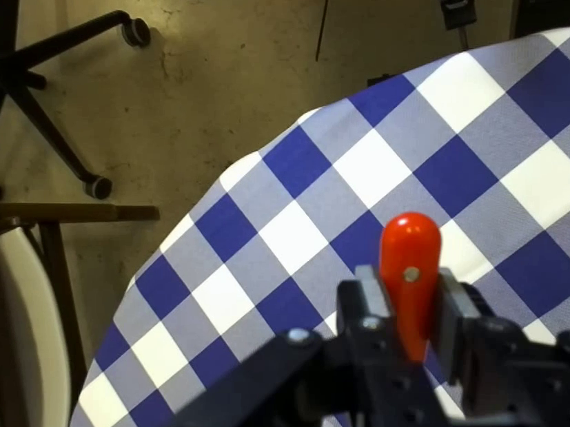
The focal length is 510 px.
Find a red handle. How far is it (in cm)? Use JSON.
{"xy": [411, 235], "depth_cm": 15.2}
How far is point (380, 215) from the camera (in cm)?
37.0
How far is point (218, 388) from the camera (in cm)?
10.2
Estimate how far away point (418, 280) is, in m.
0.15
